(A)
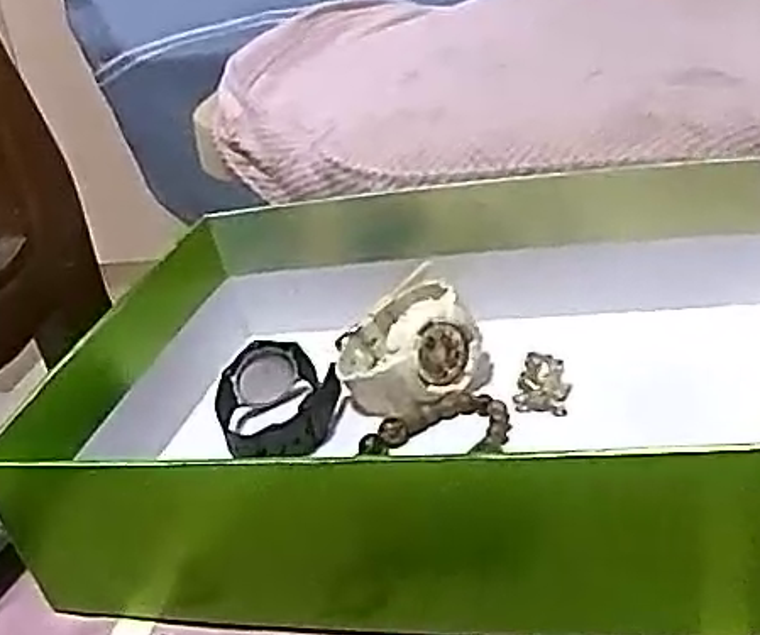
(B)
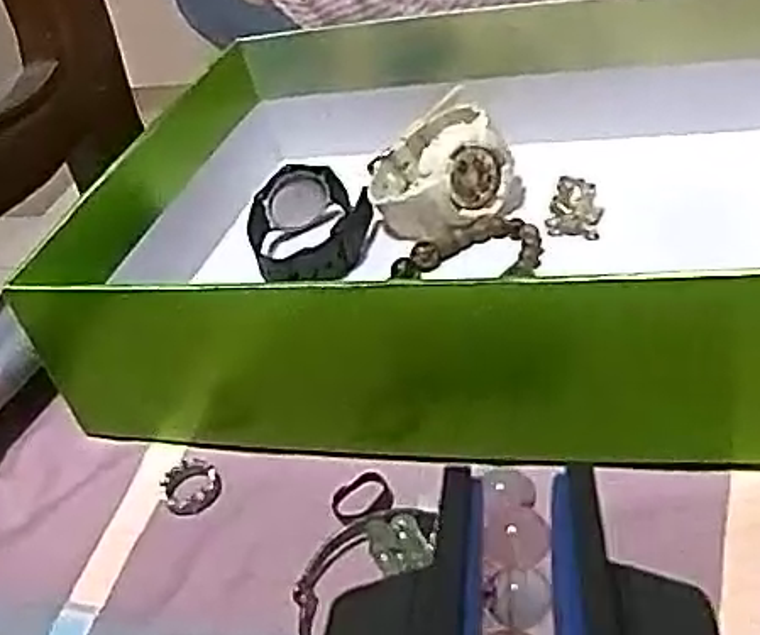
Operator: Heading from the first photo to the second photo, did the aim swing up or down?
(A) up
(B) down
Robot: (B)
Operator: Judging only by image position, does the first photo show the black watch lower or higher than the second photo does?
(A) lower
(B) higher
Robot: (A)
